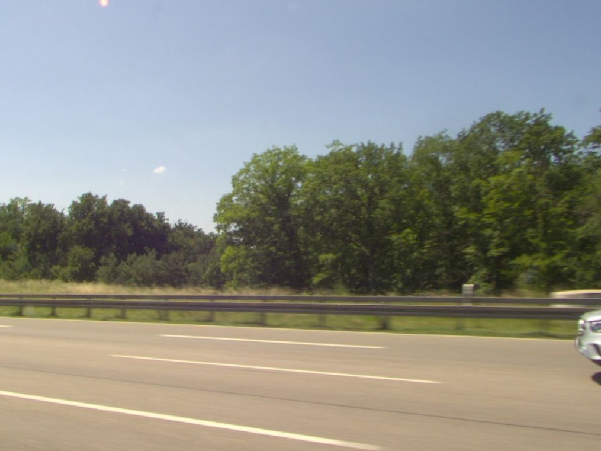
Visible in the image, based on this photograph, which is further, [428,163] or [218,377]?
[428,163]

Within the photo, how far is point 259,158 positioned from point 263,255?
10.3 m

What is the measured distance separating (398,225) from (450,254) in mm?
6989

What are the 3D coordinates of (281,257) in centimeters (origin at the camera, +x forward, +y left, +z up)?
(6223, 213, -329)

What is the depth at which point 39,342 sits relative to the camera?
43.4 ft

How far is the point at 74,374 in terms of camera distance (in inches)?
342

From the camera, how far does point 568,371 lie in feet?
33.0

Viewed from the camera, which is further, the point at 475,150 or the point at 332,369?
the point at 475,150

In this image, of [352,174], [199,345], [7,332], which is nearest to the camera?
[199,345]

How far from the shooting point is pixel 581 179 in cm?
5474

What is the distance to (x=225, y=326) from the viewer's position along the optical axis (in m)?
18.6

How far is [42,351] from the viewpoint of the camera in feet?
37.5

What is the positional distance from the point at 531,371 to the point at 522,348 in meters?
3.47

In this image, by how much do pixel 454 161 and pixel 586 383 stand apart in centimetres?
4758

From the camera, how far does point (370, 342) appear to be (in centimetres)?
1404

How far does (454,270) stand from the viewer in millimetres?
60300

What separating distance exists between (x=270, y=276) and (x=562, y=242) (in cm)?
2683

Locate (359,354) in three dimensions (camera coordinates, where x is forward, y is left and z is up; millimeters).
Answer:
(11876, -1165, -2506)

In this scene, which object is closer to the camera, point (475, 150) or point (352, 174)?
point (352, 174)

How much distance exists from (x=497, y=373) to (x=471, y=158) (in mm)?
47543

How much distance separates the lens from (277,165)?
60.8 meters

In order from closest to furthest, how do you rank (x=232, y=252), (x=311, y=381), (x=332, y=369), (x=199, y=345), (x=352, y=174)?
(x=311, y=381) < (x=332, y=369) < (x=199, y=345) < (x=352, y=174) < (x=232, y=252)

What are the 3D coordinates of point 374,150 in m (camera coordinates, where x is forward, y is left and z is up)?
(55.51, -6.53, 6.47)
